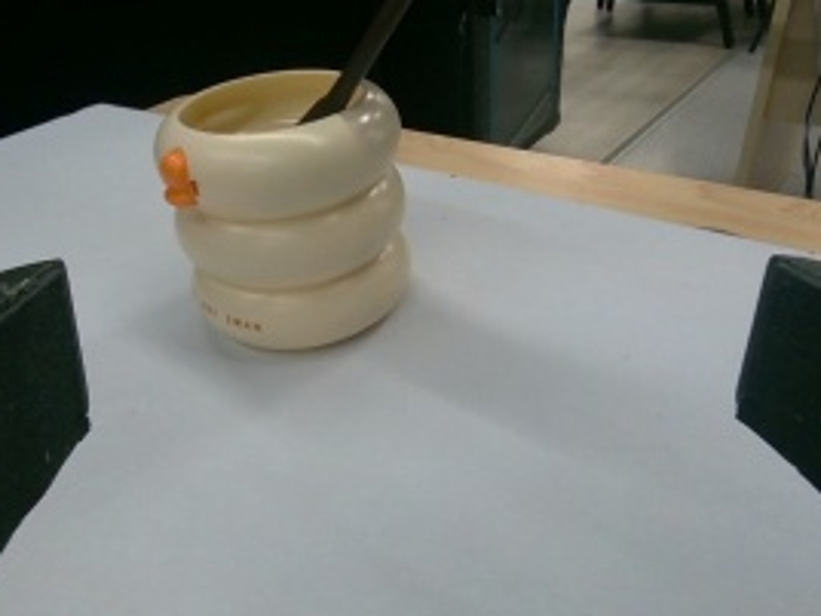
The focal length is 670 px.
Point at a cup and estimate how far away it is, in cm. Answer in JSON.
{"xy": [283, 206], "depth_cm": 25.2}
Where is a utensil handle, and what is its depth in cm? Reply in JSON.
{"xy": [390, 19], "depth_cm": 23.9}
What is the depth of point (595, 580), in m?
0.192
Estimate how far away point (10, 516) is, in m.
0.075
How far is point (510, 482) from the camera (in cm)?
22.4
